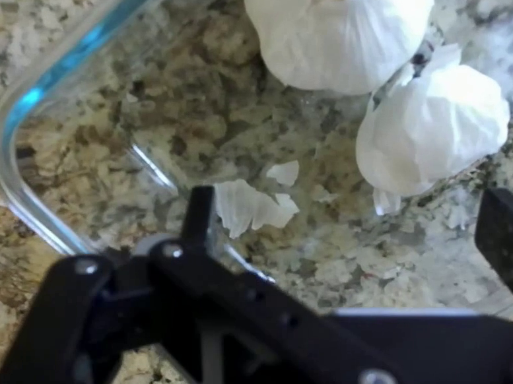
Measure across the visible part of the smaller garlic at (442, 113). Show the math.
Physical size ~ 5.8 cm
Edges: (357, 164), (495, 82)
Apparent size = sqrt((495 - 357)**2 + (164 - 82)**2) = 161 px
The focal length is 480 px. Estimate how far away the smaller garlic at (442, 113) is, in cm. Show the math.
Distance from the camera = focal length * physical size / apparent size = 480 * 5.8 / 161 = 17.3 cm
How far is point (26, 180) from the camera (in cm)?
21.7
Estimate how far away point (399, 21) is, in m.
0.152
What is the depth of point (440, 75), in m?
0.166
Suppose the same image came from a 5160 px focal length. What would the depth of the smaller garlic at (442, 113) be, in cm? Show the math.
Distance from the camera = focal length * physical size / apparent size = 5160 * 5.8 / 161 = 185.9 cm
